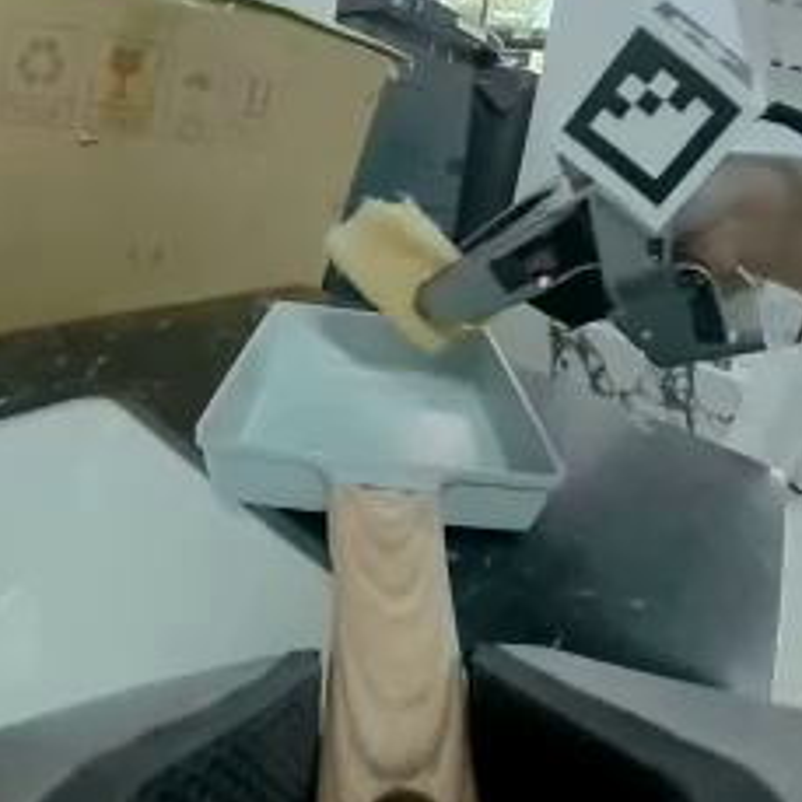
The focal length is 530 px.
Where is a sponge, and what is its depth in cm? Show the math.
Position in the image: (390, 246)
Opposite edges: (374, 303), (447, 238)
Apparent span = sqrt((447 - 374)**2 + (303 - 238)**2) = 98 px
Actual span ~ 5.7 cm
Depth = focal length * actual span / apparent span = 530 * 5.7 / 98 = 30.8 cm
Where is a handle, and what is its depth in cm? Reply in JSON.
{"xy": [397, 758], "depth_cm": 9.1}
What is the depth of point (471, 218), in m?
1.47
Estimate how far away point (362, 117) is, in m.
0.53
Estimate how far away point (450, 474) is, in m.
0.22
